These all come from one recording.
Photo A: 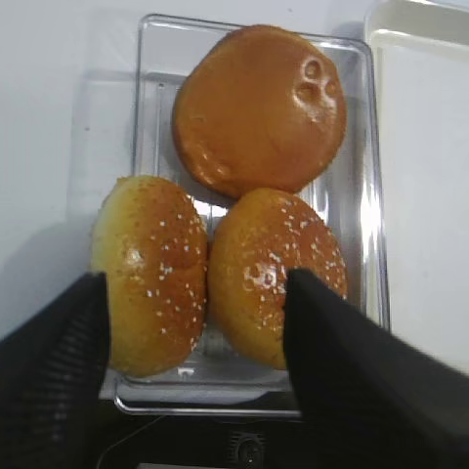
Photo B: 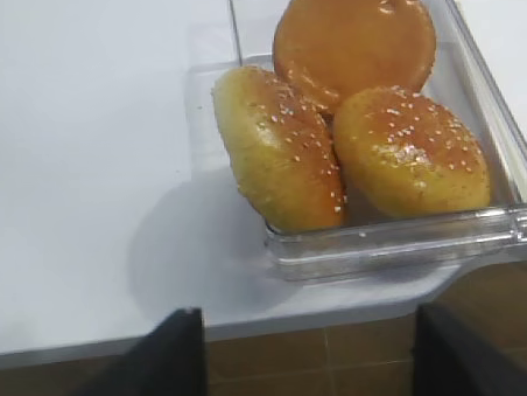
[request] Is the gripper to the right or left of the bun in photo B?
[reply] left
